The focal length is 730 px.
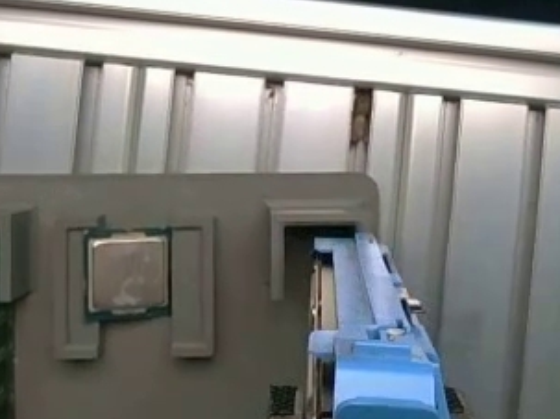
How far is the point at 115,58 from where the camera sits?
0.324 m

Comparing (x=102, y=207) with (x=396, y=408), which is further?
(x=102, y=207)

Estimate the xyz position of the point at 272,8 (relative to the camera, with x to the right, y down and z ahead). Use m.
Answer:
(-0.003, -0.090, 0.320)

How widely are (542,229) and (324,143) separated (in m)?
0.108

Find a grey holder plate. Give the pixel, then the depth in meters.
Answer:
(230,227), 0.320 meters

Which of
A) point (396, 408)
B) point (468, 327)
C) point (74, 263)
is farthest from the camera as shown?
point (468, 327)

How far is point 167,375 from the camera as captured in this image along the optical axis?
1.064 ft

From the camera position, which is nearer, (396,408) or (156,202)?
(396,408)

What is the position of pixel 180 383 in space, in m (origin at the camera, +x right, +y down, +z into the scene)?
(-0.042, 0.073, 0.325)

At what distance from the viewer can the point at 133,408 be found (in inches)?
12.82

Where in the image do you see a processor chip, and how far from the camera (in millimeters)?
(128,275), 314 millimeters

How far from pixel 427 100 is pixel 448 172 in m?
0.034

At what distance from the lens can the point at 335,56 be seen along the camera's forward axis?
0.324 meters

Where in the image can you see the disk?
[374,329]

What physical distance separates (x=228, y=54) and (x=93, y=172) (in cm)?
7.9

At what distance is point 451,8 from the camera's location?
115.1cm

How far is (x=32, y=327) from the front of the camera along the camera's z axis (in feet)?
1.057

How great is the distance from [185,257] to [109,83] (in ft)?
0.276

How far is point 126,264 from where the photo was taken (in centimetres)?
31.3

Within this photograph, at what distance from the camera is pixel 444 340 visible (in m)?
0.333
